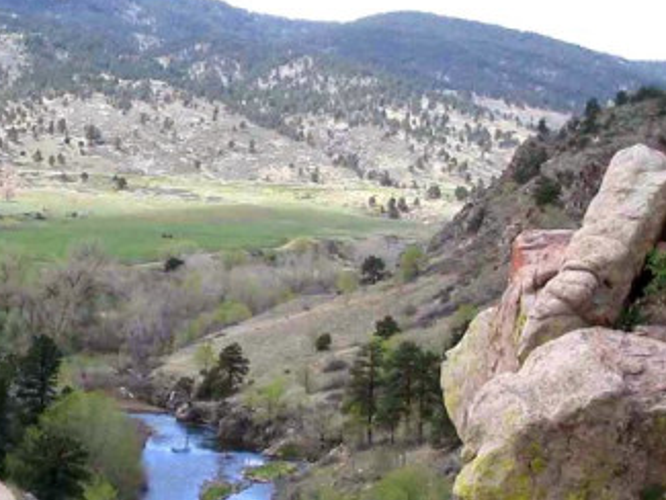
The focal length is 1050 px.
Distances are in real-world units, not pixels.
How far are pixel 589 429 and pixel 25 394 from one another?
62185 millimetres

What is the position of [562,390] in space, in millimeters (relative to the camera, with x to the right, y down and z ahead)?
(3166, 1994, 15404)

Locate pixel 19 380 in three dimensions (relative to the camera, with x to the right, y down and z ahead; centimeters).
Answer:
(-2280, 948, 7389)

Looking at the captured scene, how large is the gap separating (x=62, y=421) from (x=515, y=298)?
56464mm

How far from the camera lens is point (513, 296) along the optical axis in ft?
64.3

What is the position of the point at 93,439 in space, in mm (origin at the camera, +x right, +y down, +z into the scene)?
(-16407, 13009, 70059)

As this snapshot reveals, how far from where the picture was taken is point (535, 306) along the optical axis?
17.7m

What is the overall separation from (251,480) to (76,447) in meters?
19.7

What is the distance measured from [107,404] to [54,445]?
591 inches

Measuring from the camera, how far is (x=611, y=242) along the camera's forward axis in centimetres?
1786

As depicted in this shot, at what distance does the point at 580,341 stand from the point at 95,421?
59472 millimetres

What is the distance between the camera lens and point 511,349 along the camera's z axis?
18697mm

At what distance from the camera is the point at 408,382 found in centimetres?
7150

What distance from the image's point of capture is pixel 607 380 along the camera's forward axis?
605 inches

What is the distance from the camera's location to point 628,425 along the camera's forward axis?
15002 mm

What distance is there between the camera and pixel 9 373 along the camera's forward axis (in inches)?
2839

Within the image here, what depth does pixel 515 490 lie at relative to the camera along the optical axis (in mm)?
15015
